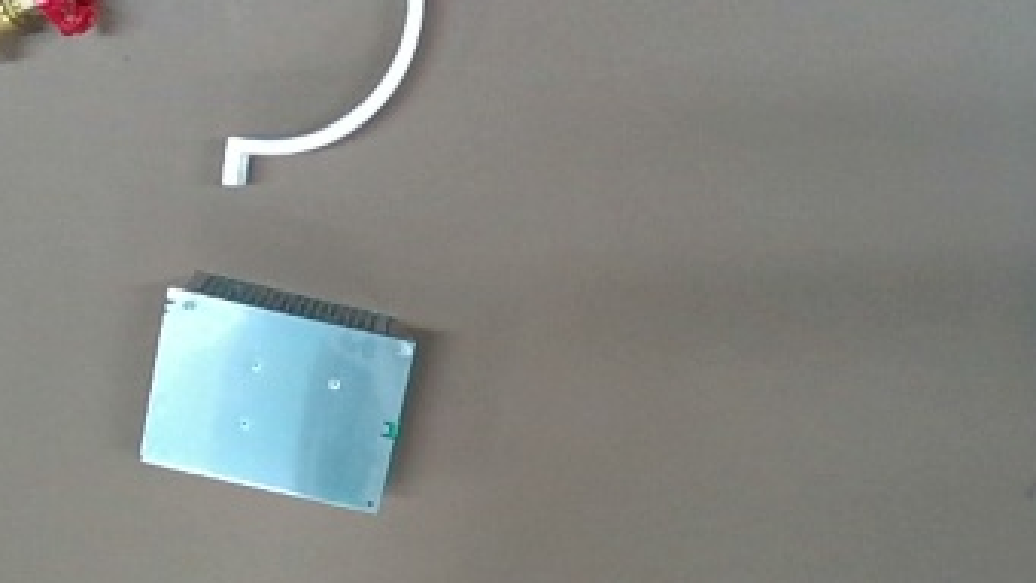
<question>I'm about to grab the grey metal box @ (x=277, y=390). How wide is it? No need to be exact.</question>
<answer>Approx. 13 centimeters.</answer>
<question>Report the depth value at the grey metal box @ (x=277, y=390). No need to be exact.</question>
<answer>Approx. 61 centimeters.</answer>
